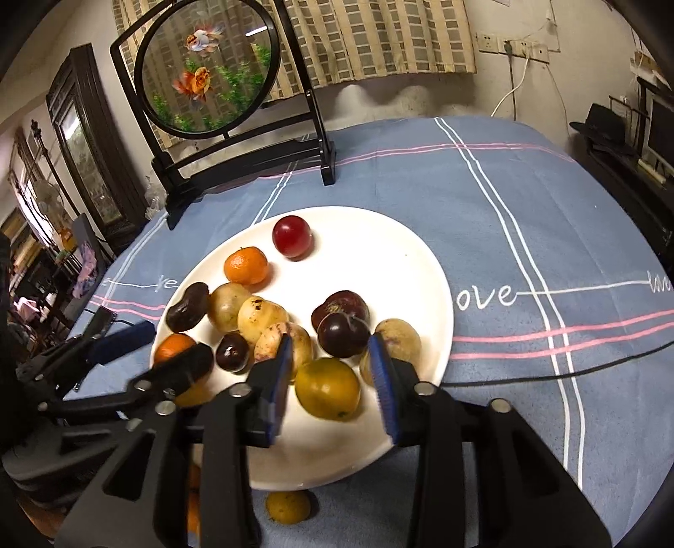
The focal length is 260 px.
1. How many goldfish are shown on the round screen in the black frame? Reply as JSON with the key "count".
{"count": 2}
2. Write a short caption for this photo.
Gripper reaching over a plate of fruit
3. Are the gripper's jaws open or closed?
The gripper's jaws are open.
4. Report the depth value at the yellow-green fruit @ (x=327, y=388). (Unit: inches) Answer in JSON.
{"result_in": 5.1}
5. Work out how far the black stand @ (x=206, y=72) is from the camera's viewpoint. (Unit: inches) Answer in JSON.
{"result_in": 11.9}
